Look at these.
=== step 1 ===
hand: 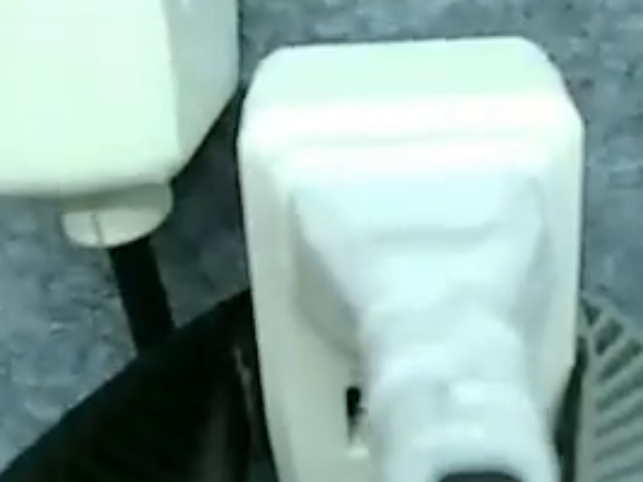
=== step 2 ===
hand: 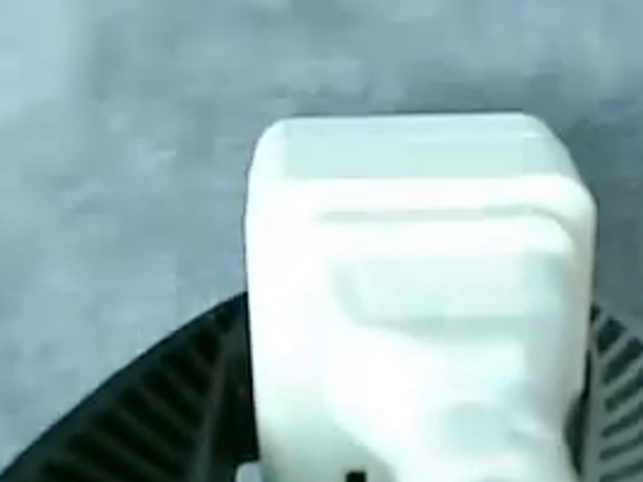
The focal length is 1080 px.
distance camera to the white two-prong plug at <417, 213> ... 9.7 centimeters.
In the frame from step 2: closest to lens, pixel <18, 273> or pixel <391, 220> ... Pixel <391, 220>.
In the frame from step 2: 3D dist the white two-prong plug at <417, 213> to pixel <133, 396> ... 3.4 centimeters.
